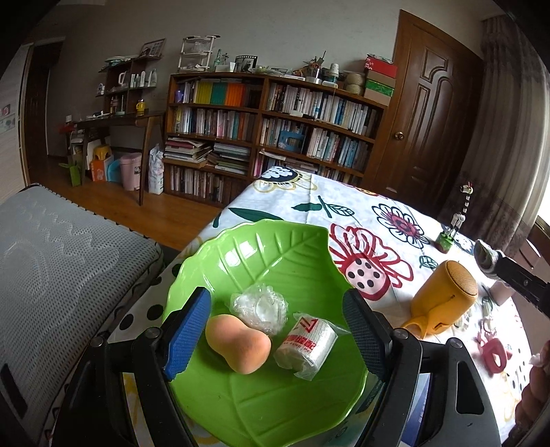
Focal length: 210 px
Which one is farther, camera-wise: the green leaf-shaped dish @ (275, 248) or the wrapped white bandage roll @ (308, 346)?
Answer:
Of the green leaf-shaped dish @ (275, 248) and the wrapped white bandage roll @ (308, 346), the one farther from the camera is the green leaf-shaped dish.
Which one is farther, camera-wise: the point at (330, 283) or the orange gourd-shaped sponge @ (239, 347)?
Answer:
Of the point at (330, 283) and the orange gourd-shaped sponge @ (239, 347), the one farther from the camera is the point at (330, 283).
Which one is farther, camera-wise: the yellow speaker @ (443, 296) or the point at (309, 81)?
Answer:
Of the yellow speaker @ (443, 296) and the point at (309, 81), the one farther from the camera is the point at (309, 81).
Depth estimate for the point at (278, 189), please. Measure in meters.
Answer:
The distance between the lens and the point at (278, 189) is 0.430 meters.
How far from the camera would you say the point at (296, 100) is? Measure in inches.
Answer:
The point at (296, 100) appears at a camera distance of 48.0 inches.
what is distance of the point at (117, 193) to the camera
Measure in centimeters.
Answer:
Along the camera's viewing axis, the point at (117, 193) is 158.6 centimeters out.
